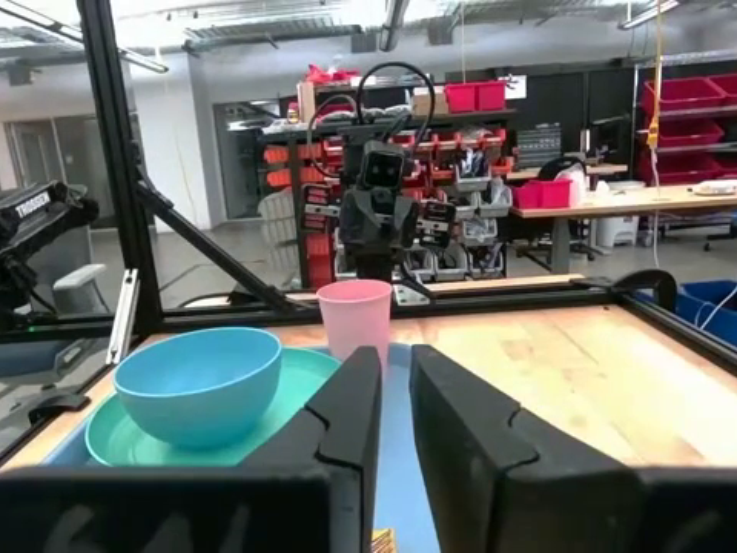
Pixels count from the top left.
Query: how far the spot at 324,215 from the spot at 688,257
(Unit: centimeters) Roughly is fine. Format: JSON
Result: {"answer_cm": 395}
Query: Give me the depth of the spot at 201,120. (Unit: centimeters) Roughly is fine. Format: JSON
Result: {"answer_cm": 504}
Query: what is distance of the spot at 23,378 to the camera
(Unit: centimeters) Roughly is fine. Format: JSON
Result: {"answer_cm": 165}
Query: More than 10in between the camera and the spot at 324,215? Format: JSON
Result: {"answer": true}
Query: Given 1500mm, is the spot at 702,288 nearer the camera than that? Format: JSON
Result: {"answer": false}
